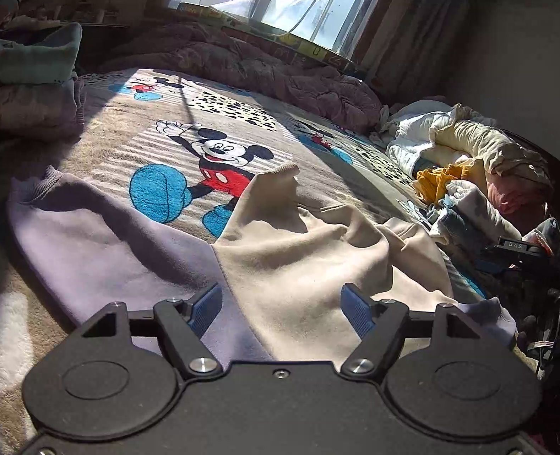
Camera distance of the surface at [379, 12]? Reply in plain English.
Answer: It's about 128.4 cm away.
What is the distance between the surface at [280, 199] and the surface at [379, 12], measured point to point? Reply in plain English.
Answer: They're about 185.2 cm apart.
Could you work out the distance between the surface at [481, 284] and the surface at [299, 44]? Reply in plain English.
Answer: About 165.0 cm.
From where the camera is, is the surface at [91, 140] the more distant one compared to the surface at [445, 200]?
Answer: No.
